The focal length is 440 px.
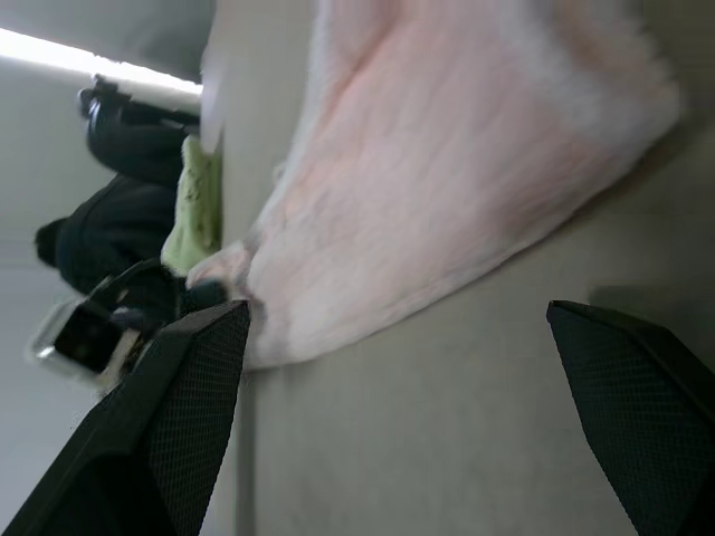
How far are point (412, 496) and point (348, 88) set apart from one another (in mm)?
171

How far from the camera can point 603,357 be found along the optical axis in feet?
0.262

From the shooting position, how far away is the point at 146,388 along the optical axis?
0.203 feet

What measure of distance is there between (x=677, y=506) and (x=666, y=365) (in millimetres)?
20

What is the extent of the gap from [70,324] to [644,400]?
0.336 m

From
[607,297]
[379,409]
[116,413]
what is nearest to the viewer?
[116,413]

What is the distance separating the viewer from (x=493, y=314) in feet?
0.417

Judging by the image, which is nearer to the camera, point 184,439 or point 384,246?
point 184,439

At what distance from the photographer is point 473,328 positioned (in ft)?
0.441

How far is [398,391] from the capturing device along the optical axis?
169 mm

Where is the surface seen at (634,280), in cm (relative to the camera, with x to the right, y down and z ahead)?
(6.0, 0.3, 9.4)

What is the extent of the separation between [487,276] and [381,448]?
0.090m

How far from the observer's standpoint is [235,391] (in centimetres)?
9.1

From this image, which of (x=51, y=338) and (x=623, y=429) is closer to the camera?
(x=623, y=429)

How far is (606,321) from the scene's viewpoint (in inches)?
3.13

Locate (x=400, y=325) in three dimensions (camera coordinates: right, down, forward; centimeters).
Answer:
(1.7, 2.2, 16.8)

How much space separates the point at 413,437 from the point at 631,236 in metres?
0.102

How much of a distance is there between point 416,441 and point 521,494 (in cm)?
4.8

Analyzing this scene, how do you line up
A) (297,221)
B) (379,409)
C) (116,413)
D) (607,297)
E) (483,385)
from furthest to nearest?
(297,221)
(379,409)
(483,385)
(607,297)
(116,413)

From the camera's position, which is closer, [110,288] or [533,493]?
[533,493]

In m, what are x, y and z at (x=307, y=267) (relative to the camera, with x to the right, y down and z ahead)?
(-0.025, -0.001, 0.233)

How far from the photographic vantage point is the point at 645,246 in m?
0.092

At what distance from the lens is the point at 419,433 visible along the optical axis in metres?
0.157
